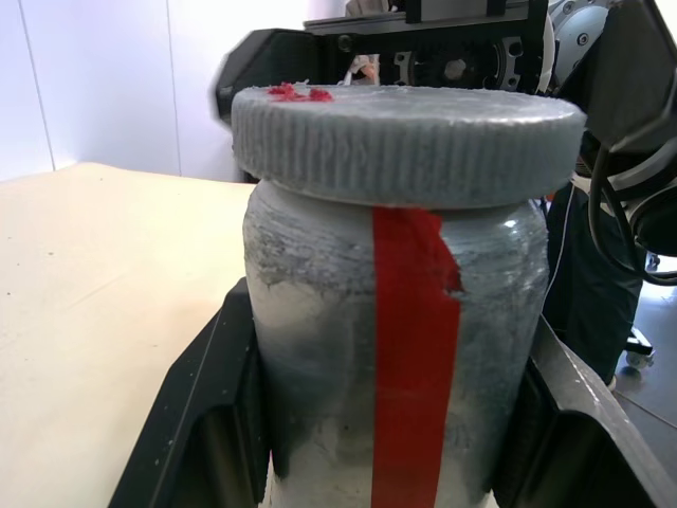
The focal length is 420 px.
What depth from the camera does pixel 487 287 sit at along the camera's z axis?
0.06 metres

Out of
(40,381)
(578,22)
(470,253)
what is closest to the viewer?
(470,253)

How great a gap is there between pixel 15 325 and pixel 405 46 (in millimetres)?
343

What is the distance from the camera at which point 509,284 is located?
57mm

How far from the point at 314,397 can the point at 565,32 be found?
211 mm

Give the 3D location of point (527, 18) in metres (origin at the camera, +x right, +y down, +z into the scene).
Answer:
(0.055, -0.069, 0.119)

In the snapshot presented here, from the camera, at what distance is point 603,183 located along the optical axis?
229 mm

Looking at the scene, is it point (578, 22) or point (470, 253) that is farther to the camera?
point (578, 22)

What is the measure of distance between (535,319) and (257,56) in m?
0.10

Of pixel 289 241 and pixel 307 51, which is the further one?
pixel 307 51

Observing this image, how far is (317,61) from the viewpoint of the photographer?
0.14 meters

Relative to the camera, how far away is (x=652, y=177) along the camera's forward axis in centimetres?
23.5

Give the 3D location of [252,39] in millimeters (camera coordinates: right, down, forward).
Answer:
(-25, -63, 121)

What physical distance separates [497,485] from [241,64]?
0.372ft

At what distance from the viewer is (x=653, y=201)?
0.25 meters

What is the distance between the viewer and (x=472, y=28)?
125 millimetres

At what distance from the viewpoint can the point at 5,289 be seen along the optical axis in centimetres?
35.6

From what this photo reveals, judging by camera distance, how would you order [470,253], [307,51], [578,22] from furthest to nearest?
[578,22] > [307,51] > [470,253]

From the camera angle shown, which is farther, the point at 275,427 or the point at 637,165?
the point at 637,165

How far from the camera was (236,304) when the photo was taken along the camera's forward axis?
0.07 meters

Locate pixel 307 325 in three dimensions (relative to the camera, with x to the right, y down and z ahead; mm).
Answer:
(-4, 10, 58)

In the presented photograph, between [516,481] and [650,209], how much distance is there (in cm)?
25.2
